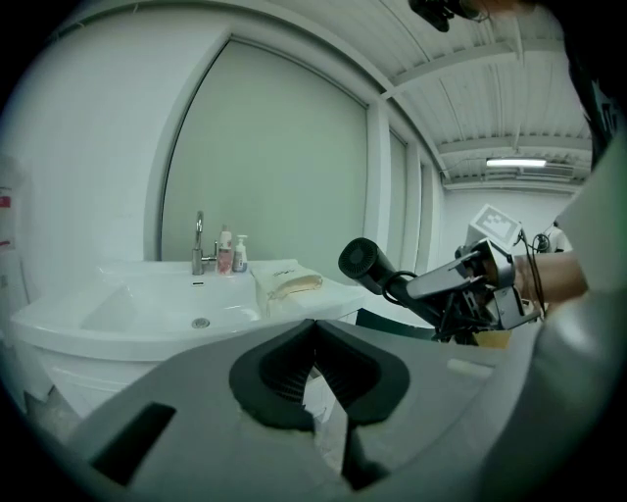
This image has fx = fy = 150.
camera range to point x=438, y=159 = 2.130 m
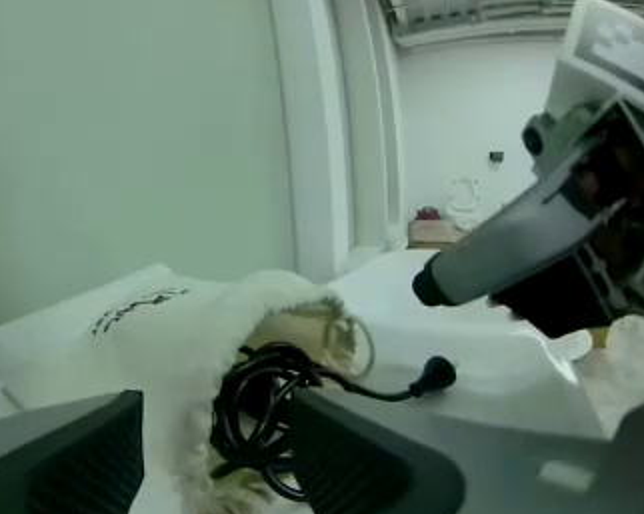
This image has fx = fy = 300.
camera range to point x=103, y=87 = 0.403 m
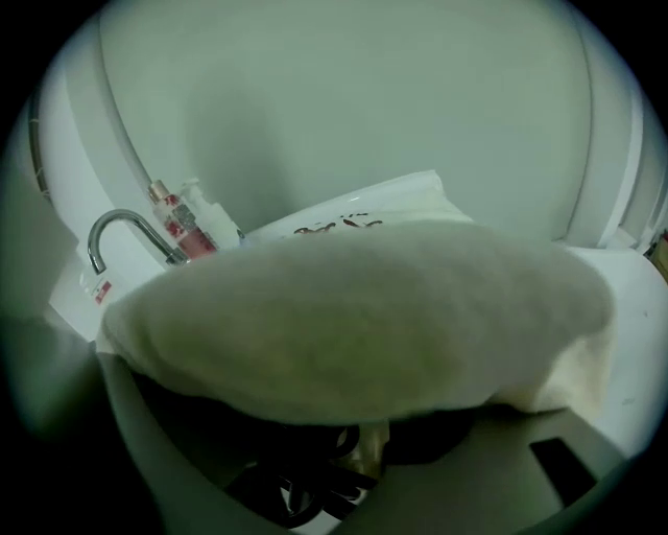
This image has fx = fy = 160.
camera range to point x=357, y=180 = 0.328 m
